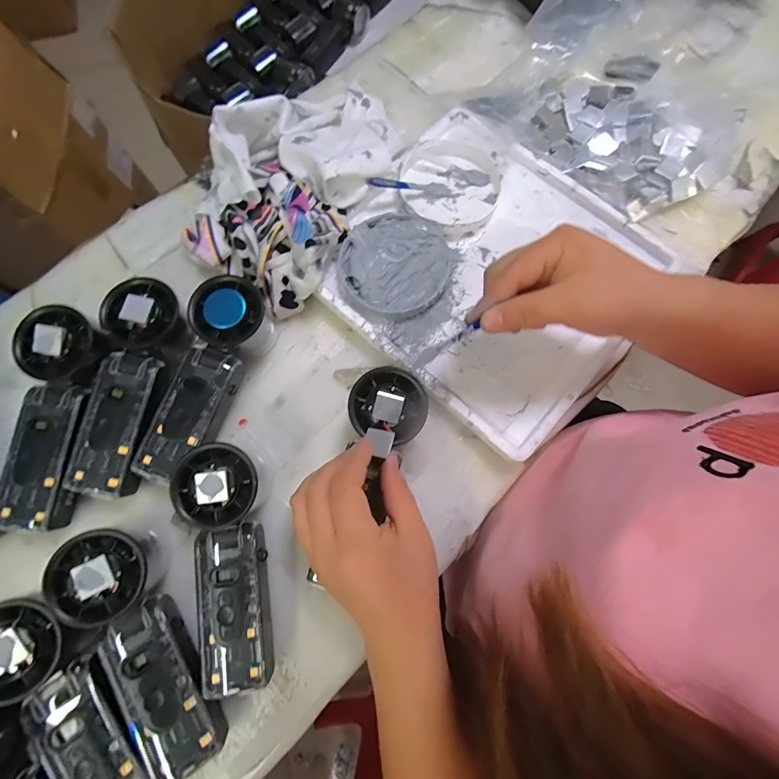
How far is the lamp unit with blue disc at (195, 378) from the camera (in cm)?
31.7
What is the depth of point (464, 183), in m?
0.38
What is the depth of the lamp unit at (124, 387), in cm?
30.9
